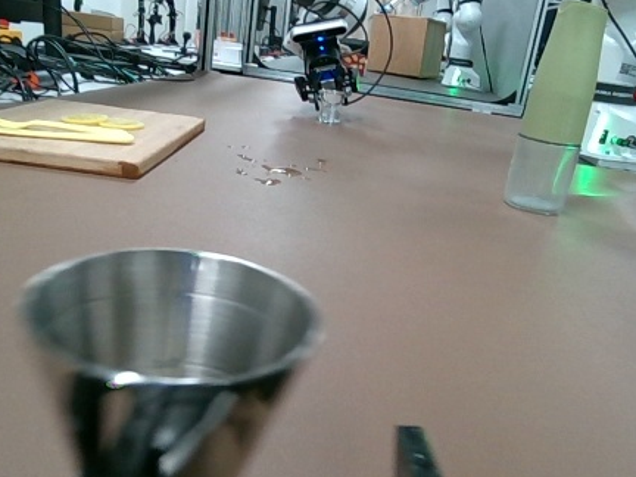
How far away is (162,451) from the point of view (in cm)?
7.8

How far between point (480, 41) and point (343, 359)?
306.5cm

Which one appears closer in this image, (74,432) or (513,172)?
(74,432)

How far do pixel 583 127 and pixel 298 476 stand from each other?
56.5 cm

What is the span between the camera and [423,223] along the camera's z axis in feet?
1.855

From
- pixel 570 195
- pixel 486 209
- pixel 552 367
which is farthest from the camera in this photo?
pixel 570 195

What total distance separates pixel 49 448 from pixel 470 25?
123.29 inches

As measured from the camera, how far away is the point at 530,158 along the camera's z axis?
0.660 metres

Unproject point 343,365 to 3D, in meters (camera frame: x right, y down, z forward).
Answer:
(0.014, 0.067, 0.301)

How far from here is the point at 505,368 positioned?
0.321m

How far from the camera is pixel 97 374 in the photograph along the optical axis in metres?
0.073

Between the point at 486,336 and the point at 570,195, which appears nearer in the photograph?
the point at 486,336

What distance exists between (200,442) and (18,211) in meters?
0.430

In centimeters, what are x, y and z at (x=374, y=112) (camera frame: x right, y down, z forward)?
(14.2, -31.5, 142.7)

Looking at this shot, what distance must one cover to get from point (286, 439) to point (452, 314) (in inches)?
6.91

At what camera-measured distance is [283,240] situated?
0.466 m

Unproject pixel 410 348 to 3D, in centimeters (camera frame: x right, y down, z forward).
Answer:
(5.3, 6.3, 32.8)

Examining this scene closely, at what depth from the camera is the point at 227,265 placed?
4.49 inches

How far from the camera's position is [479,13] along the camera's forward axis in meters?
2.962

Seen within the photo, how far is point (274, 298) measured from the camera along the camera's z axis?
108 mm

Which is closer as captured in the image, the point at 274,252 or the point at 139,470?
the point at 139,470

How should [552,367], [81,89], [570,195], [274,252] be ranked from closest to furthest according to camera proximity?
[552,367] → [274,252] → [570,195] → [81,89]

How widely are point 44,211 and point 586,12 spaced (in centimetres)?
57.0
